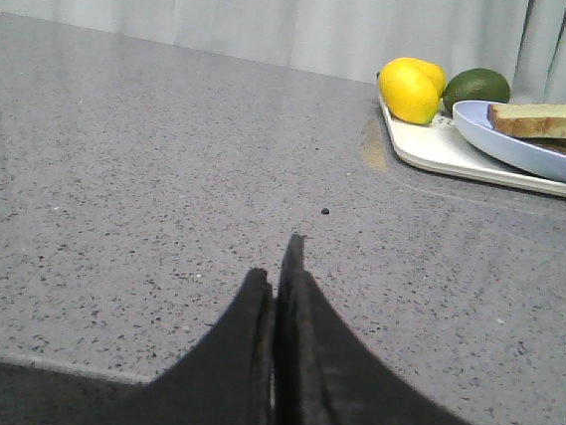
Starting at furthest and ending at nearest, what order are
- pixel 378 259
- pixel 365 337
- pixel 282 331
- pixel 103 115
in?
pixel 103 115 > pixel 378 259 > pixel 365 337 > pixel 282 331

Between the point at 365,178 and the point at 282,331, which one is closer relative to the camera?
the point at 282,331

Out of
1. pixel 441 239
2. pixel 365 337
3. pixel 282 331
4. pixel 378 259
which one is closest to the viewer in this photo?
pixel 282 331

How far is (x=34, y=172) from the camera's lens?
0.32 meters

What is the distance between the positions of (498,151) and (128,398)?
0.46 metres

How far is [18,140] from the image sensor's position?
0.36 m

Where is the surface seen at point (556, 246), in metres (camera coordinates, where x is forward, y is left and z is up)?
(0.349, -0.194, -0.024)

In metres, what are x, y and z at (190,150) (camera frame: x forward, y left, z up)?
(0.395, 0.075, 0.050)

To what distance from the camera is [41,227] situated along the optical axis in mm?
265

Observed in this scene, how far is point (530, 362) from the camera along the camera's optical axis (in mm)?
234

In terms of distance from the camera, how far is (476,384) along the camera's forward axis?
21.6cm

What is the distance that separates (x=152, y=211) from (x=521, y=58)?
2.146ft

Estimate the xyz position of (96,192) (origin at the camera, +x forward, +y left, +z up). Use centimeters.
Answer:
(30.9, 11.7, 1.3)

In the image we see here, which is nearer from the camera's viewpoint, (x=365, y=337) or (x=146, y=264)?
(x=365, y=337)

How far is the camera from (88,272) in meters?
0.24

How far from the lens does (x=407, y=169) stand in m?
0.44

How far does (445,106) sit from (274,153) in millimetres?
316

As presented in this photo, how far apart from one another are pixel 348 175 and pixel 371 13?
0.42m

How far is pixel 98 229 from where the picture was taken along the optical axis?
0.893ft

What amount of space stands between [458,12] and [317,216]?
53.8 centimetres

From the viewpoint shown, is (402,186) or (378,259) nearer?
(378,259)

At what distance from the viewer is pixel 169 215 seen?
0.30 m

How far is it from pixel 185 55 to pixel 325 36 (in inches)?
8.39
